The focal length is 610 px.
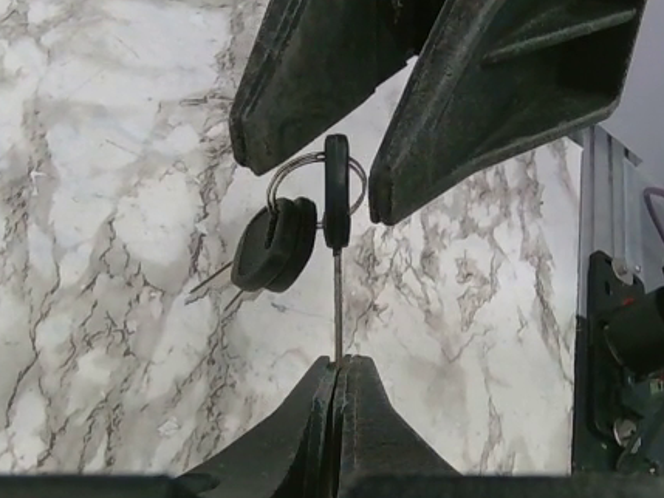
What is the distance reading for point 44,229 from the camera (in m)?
0.32

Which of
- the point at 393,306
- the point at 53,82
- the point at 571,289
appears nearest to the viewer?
the point at 53,82

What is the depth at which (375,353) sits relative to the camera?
1.272 feet

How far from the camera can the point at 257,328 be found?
0.35 metres

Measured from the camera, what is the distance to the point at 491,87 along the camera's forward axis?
0.419 feet

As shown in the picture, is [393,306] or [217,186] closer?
[217,186]

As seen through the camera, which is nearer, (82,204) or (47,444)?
(47,444)

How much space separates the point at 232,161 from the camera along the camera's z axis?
16.09 inches

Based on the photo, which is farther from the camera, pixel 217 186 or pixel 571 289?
pixel 571 289

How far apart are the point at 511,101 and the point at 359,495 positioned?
0.400 feet

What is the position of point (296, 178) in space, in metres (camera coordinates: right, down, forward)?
(-0.024, -0.048, 0.430)

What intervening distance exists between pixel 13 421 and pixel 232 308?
0.12m

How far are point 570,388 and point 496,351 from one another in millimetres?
79

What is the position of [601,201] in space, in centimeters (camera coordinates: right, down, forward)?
(29.1, -5.1, 64.1)

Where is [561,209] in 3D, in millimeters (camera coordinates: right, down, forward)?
(228, -39, 595)

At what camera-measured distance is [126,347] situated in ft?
1.02

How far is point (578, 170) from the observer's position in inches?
25.70

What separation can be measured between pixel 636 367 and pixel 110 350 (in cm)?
41.1

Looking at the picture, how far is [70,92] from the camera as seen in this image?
1.220 feet

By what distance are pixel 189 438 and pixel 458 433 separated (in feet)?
0.59

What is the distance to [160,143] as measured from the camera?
0.39 meters

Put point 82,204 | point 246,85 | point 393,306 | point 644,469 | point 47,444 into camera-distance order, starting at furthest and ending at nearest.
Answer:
point 644,469
point 393,306
point 82,204
point 47,444
point 246,85

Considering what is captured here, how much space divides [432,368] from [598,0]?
0.30m
